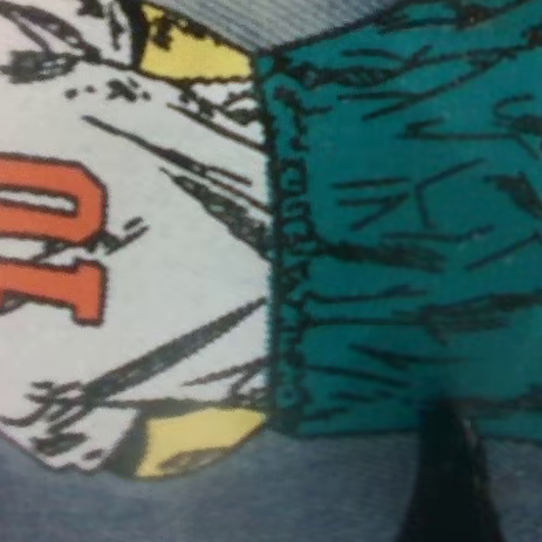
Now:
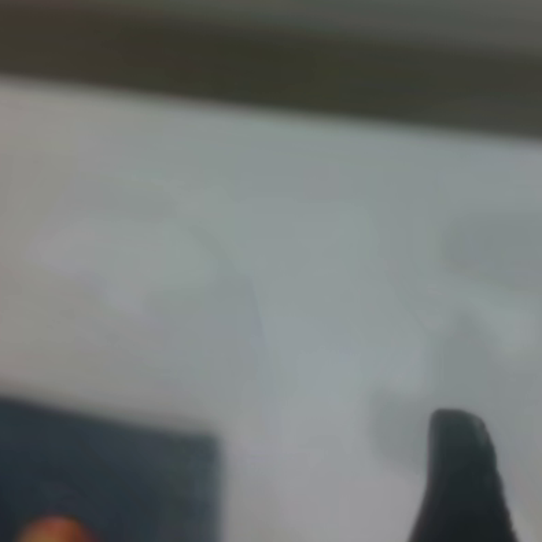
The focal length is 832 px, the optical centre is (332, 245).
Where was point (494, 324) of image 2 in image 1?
out of view
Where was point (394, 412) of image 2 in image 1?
out of view
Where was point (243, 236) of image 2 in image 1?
out of view
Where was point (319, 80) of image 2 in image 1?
out of view
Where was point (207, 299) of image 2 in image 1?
out of view
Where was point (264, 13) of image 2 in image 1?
out of view
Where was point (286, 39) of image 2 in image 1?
out of view
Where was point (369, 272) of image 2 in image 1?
out of view
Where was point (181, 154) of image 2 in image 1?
out of view
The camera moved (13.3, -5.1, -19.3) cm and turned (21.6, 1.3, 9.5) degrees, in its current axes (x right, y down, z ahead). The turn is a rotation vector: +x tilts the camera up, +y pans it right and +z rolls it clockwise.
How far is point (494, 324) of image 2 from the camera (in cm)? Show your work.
In image 1: out of view, so can't triangulate
Depth by eye ~ 34.9 cm
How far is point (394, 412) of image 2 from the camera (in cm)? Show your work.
In image 1: out of view, so can't triangulate
Depth by eye ~ 34.6 cm
